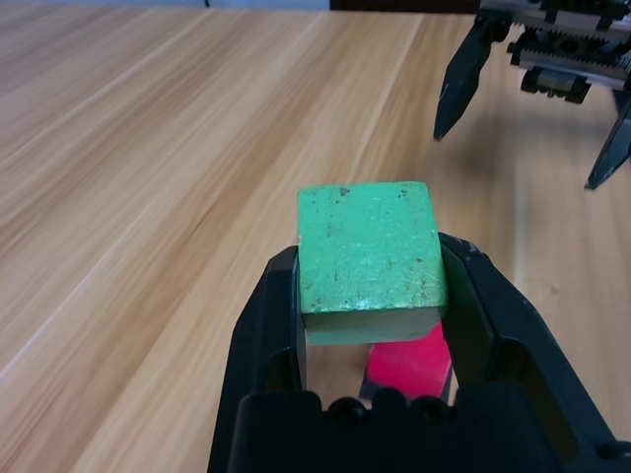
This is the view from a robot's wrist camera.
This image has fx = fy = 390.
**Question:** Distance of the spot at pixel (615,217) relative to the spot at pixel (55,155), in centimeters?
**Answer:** Straight line: 51.8 centimeters.

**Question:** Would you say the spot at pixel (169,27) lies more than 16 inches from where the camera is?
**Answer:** yes

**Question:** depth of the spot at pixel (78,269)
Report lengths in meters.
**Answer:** Roughly 0.298 meters.

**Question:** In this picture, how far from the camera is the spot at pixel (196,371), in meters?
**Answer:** About 0.236 meters from the camera.

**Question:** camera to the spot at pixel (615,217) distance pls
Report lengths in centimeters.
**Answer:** 29.0 centimeters or so.

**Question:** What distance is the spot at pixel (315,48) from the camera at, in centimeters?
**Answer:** The camera is 51.0 centimeters from the spot at pixel (315,48).

